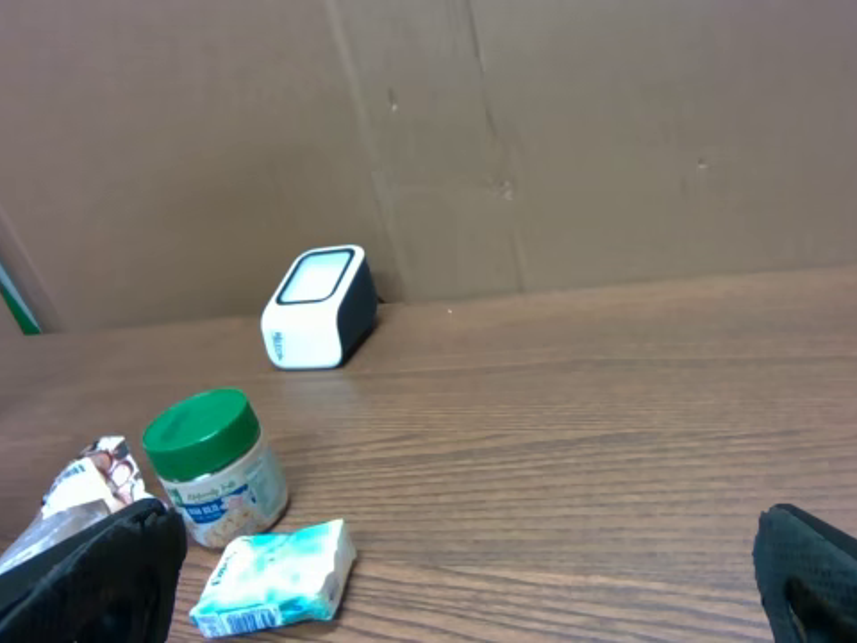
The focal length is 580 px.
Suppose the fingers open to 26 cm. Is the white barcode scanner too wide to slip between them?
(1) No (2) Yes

1

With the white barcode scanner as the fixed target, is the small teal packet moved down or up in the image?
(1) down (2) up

2

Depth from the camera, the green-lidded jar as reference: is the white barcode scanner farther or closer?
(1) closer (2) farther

2

